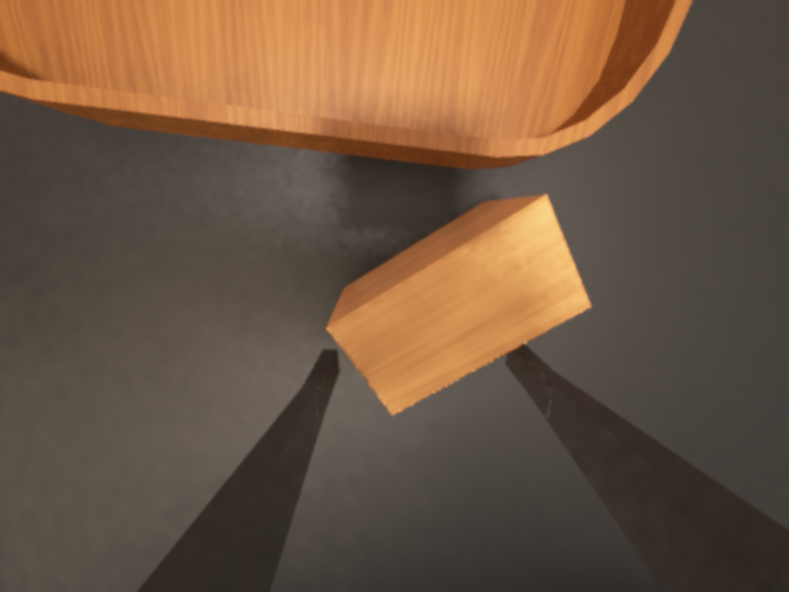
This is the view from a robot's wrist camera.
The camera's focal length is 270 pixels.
In the wrist-mounted camera's picture, how far above or below the tool's aim does the block appear, in cm? A rough figure will do. Estimate: 3cm up.
Compute the left/right, up/down and forward/back components of the move to the spot at pixel (241, 296), in the hand frame. Answer in cm. A rough figure will do. Go 9cm left, 2cm up and 2cm forward.
How far away from the fingertips is the spot at pixel (530, 537), in cm? A rough figure will do. approx 19cm
Please give the horizontal and the vertical move that line up the jaws with the spot at pixel (558, 124). Answer in cm. A rough figure will do. 6cm right and 10cm up should do it.
Question for the scene: gripper goes 5.3cm ahead in its facing direction — is the spot at pixel (558, 124) still beyond it? no
